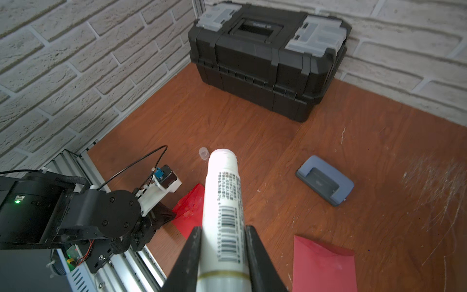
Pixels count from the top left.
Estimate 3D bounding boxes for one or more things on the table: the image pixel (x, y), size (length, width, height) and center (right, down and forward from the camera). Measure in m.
blue gray plastic case: [329, 183], [0.102, 0.055, 0.050], [0.204, 0.075, 0.389] m

